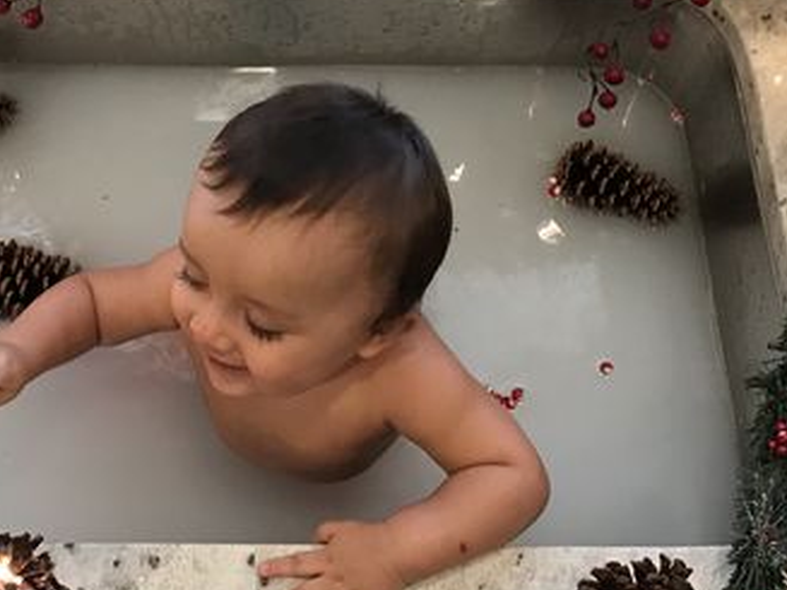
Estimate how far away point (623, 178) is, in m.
1.226
